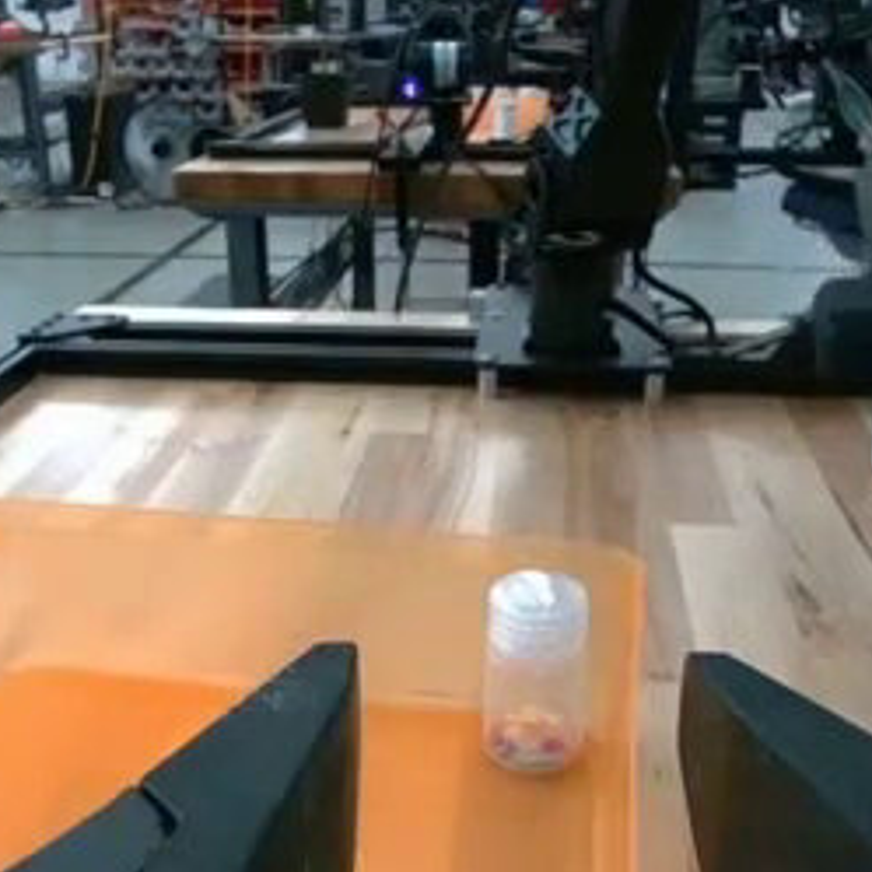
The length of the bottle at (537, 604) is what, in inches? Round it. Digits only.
3
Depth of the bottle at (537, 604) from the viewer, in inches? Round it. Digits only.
14
